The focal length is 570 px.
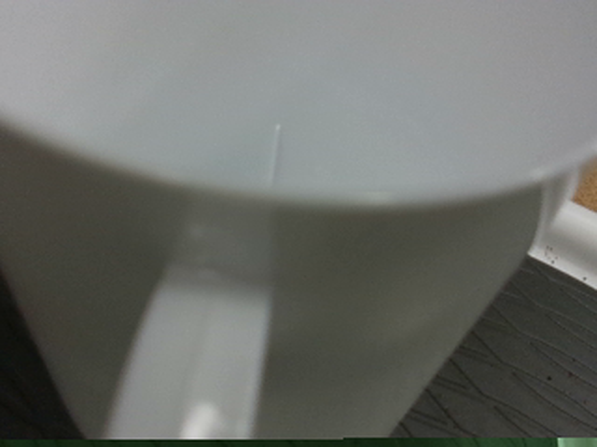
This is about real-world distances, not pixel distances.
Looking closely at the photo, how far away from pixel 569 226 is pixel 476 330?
0.039m

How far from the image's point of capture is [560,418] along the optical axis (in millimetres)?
117

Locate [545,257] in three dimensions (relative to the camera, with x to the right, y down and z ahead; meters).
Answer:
(0.061, 0.009, 0.147)

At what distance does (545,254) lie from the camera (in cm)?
14.7

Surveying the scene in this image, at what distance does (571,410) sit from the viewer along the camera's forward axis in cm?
11.9

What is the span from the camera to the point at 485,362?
0.124 m

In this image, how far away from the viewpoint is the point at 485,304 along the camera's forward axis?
0.134 meters

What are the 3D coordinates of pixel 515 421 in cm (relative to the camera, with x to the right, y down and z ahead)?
(4.2, 4.0, 11.5)

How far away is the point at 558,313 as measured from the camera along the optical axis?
0.136 meters

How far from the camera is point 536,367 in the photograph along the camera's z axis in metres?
0.125

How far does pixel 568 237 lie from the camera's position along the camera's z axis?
0.145 metres

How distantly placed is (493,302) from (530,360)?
1.6 centimetres

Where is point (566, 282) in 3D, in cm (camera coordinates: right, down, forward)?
(6.4, 1.5, 14.3)

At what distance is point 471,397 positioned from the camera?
0.118 meters
